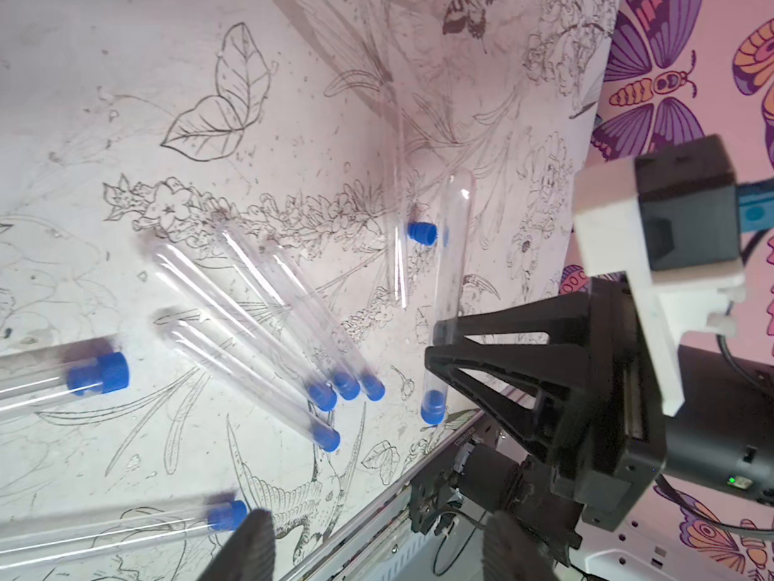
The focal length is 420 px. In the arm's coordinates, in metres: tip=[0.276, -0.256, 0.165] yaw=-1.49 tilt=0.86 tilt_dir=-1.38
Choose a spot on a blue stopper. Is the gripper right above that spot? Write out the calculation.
Blue stopper: pixel (422, 230)
Where the gripper would land: (118, 325)
Error right in the image ≈ 0.206 m
Error up in the image ≈ 0.004 m
Image right, in the arm's axes = (cos(yaw), sin(yaw)) = (cos(-1.49), sin(-1.49)) = (0.081, -0.997)
Image up, in the arm's axes = (-sin(yaw), cos(yaw)) = (0.997, 0.081)
Move = error right × image right + error up × image up = 0.206 × (0.081, -0.997) + 0.004 × (0.997, 0.081) = (0.021, -0.205) m
Goal = tip + move = (0.276, -0.256) + (0.021, -0.205) = (0.297, -0.461) m
Distance to move = √(0.021² + (-0.205)²) = 0.206 m
Lined up (within 0.02 m)? 0.206 ≥ 0.02, so no
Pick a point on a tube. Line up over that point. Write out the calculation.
Tube: pixel (186, 338)
Where the gripper would land: (118, 325)
Error right in the image ≈ 0.027 m
Error up in the image ≈ -0.015 m
Image right, in the arm's axes = (cos(yaw), sin(yaw)) = (cos(-1.49), sin(-1.49)) = (0.081, -0.997)
Image up, in the arm's axes = (-sin(yaw), cos(yaw)) = (0.997, 0.081)
Move = error right × image right + error up × image up = 0.027 × (0.081, -0.997) + (-0.015) × (0.997, 0.081) = (-0.013, -0.028) m
Goal = tip + move = (0.276, -0.256) + (-0.013, -0.028) = (0.263, -0.284) m
Distance to move = √((-0.013)² + (-0.028)²) = 0.031 m
Already lined up (within 0.02 m)? 0.031 ≥ 0.02, so no
